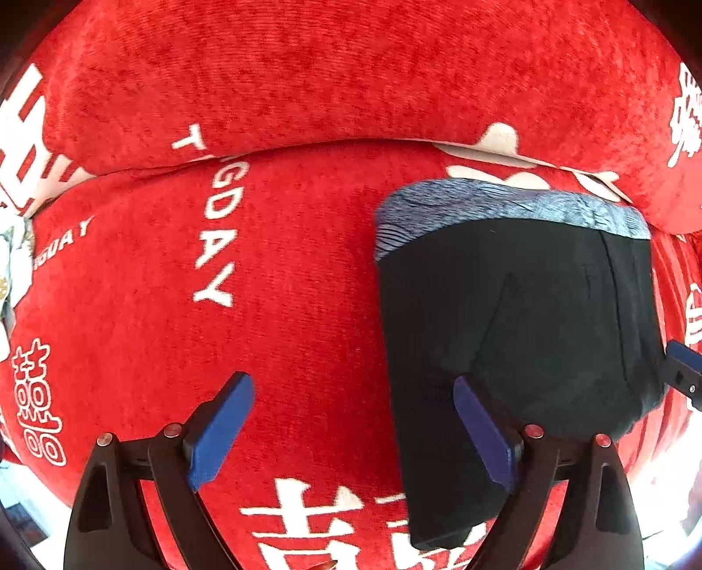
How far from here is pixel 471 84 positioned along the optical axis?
125 millimetres

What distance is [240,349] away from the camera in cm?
17.3

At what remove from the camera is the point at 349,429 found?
0.159m

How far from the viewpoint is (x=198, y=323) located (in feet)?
0.586

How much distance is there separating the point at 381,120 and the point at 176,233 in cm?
19.5

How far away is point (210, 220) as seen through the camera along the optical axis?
0.656 feet

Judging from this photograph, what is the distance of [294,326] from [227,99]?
0.566ft

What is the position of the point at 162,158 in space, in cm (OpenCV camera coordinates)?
(-17.6, -12.9, 17.8)

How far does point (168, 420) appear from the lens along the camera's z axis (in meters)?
0.160

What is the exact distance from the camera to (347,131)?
0.176 meters

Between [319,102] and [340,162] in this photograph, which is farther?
[340,162]

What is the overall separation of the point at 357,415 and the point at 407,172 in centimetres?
19.0

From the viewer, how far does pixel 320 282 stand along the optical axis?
0.184 m

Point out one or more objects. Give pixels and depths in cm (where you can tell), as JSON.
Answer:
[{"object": "pants", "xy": [526, 324]}, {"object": "red plush seat cushion", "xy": [219, 307], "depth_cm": 18.1}]

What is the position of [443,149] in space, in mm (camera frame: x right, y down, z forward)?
(84, -136, 209)

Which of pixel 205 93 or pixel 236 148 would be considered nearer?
pixel 205 93

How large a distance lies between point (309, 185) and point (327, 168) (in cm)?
2.3
